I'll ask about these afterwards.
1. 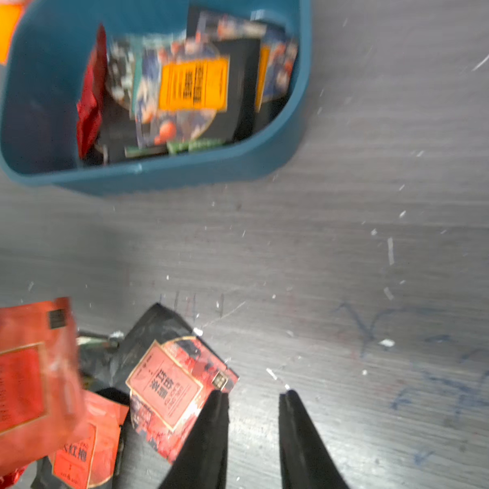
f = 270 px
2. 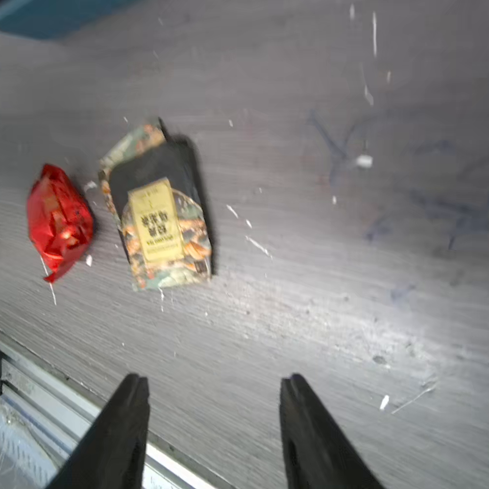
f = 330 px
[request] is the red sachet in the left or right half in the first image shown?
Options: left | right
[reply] left
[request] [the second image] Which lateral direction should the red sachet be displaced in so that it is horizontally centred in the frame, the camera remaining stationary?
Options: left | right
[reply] right
